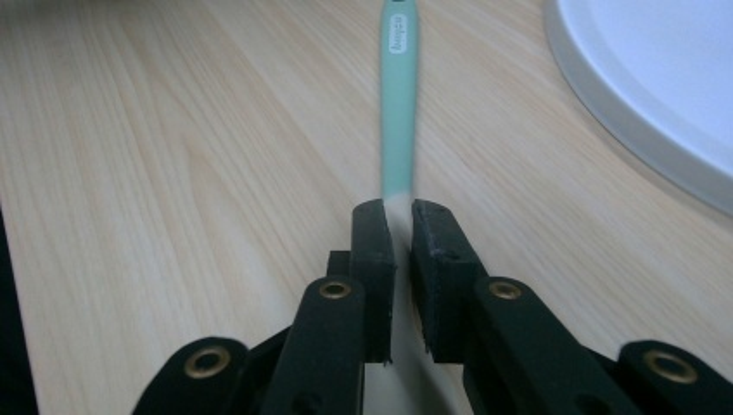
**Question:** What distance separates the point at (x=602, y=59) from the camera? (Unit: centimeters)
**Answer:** That's 13.0 centimeters.

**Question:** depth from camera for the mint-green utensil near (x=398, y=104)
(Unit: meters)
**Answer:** Somewhere near 0.134 meters.

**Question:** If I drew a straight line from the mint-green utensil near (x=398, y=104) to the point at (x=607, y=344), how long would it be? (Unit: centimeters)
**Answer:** About 9.7 centimeters apart.

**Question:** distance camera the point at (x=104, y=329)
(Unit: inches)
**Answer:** 4.4 inches.

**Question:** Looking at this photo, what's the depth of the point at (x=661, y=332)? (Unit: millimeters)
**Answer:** Roughly 99 millimeters.

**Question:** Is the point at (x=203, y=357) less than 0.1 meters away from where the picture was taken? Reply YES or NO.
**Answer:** YES.

